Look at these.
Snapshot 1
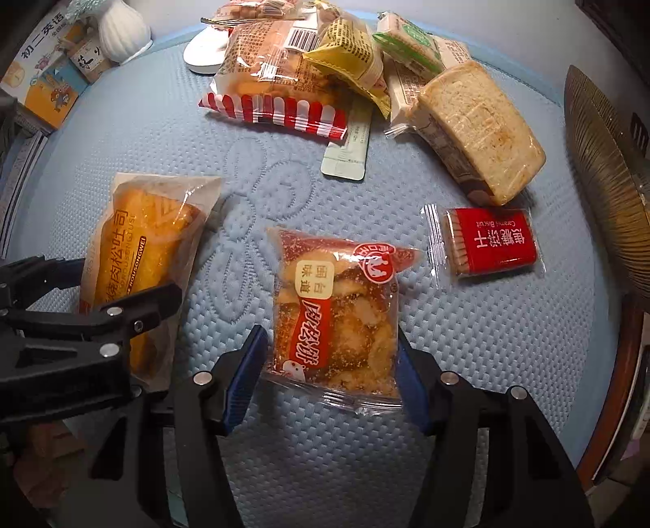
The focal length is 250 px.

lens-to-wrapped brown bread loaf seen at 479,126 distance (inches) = 3
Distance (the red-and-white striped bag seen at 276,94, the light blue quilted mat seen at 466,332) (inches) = 6
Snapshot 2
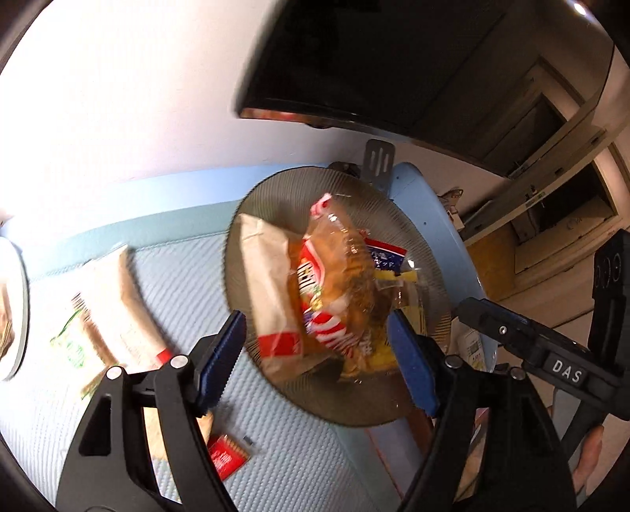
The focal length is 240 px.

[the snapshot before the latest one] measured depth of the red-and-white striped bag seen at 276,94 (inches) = 5
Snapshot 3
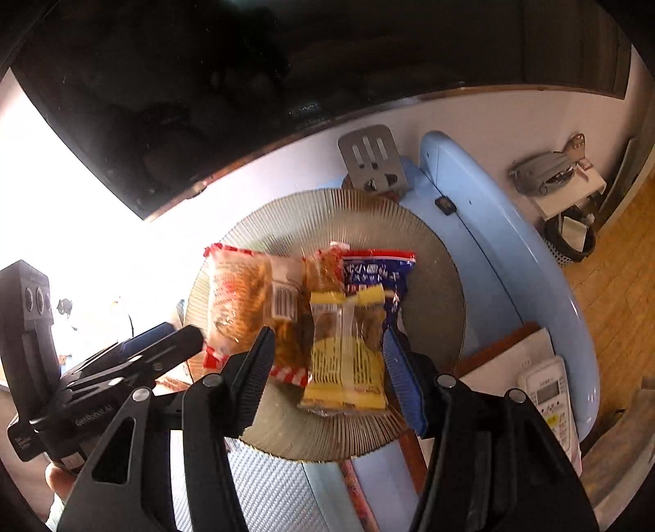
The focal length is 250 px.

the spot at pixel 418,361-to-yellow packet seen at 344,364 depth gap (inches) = 3
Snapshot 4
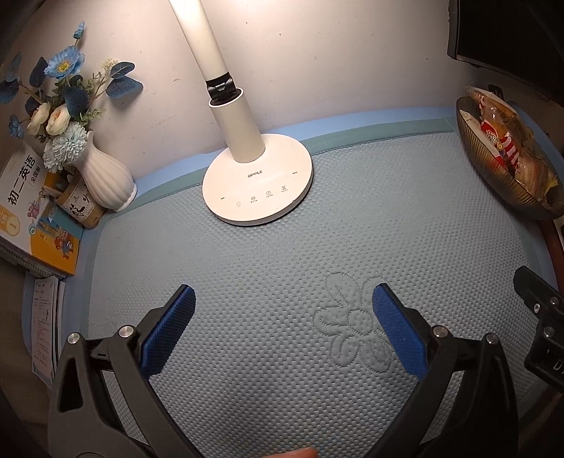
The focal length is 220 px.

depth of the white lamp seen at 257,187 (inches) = 10
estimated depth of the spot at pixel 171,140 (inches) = 13
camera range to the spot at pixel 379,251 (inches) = 8
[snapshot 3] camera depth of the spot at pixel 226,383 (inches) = 3
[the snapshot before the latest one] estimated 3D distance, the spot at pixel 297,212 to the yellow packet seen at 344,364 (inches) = 7
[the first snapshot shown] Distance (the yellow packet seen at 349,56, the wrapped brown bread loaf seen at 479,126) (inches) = 3
